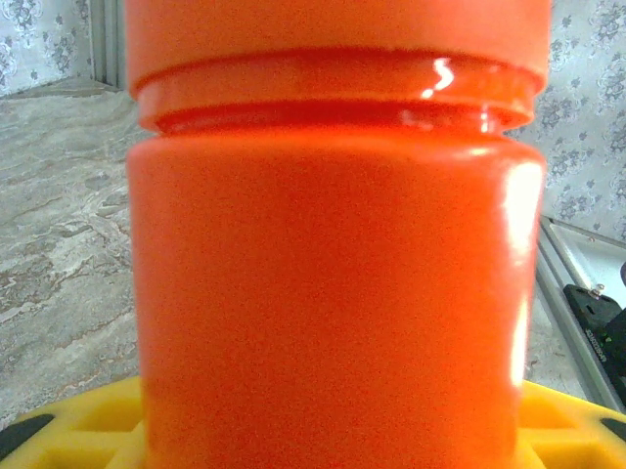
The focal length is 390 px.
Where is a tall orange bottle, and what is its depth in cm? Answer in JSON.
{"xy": [335, 200], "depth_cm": 4.4}
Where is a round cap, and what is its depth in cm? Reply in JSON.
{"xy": [172, 34], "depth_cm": 4.6}
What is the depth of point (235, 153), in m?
0.044
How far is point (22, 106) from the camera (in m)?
0.475
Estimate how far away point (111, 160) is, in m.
0.436
